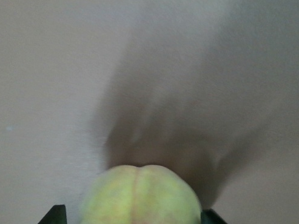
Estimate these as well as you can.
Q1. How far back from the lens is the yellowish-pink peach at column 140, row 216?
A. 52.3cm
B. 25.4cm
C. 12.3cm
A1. C.

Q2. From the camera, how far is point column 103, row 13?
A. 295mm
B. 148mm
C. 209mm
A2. B.

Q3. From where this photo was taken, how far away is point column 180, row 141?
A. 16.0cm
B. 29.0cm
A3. A.

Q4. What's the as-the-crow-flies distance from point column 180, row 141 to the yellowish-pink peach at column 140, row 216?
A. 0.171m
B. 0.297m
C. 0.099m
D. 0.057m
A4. D.

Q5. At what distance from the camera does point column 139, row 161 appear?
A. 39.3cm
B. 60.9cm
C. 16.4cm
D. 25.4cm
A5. C.

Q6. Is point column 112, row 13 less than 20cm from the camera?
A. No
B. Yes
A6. B.

